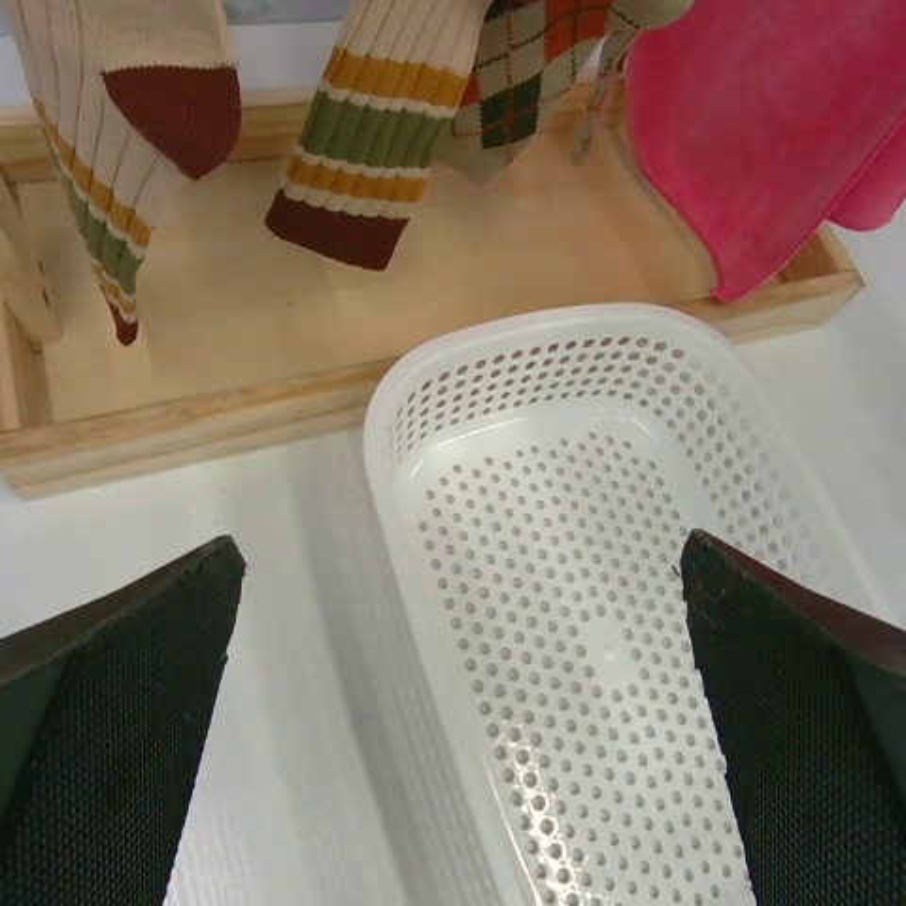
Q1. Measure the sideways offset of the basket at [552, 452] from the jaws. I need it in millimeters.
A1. Right by 58 mm

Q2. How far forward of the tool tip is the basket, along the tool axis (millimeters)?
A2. Approx. 222 mm

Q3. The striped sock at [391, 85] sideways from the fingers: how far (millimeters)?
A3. Left by 29 mm

